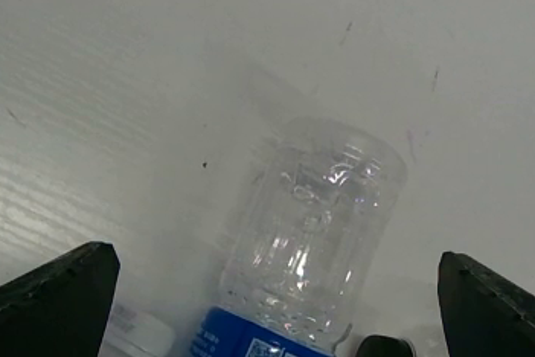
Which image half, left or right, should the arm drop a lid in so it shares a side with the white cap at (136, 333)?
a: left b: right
a

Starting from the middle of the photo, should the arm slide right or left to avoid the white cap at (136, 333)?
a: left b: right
b

